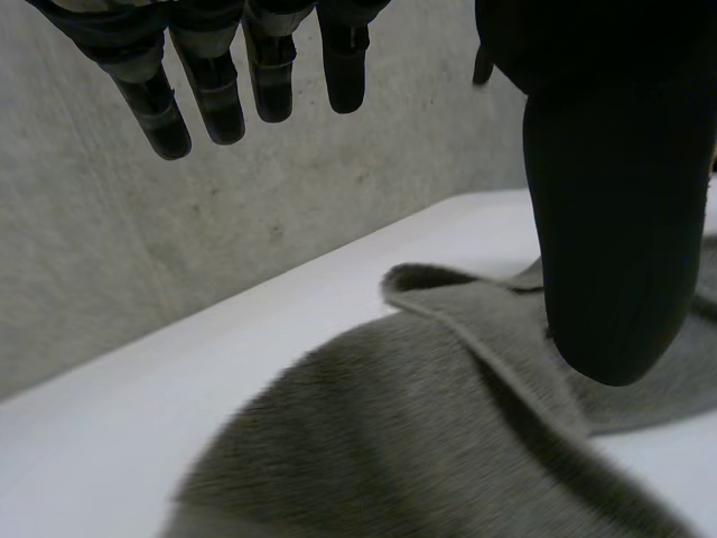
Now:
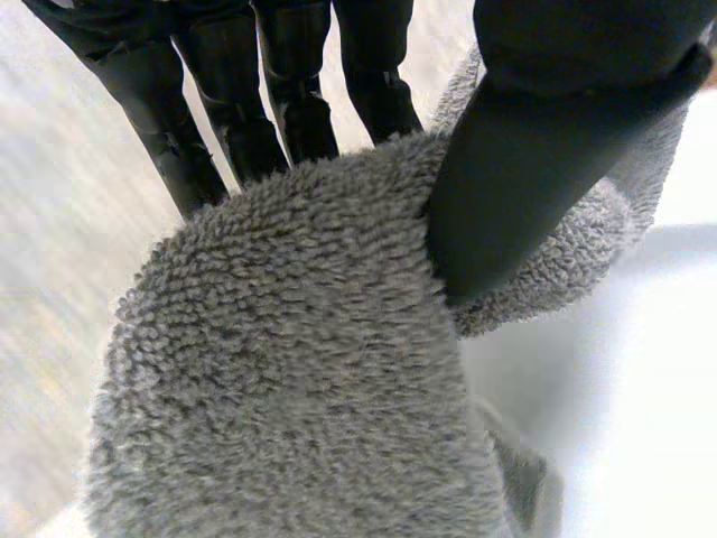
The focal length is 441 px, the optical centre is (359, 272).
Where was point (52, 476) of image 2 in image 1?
out of view
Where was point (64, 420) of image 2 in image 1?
out of view
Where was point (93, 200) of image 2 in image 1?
out of view
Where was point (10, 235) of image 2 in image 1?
out of view
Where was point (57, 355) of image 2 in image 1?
out of view
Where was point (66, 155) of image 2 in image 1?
out of view
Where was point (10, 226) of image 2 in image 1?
out of view
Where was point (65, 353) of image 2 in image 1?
out of view
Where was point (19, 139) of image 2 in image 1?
out of view
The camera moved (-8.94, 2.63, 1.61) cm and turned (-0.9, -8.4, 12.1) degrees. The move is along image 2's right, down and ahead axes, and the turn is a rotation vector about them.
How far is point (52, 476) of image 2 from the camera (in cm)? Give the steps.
Match in image 1: out of view, so can't triangulate
Depth by eye ≈ 54.5 cm
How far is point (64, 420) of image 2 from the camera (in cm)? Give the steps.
Match in image 1: out of view, so can't triangulate
Depth by eye ≈ 55.0 cm
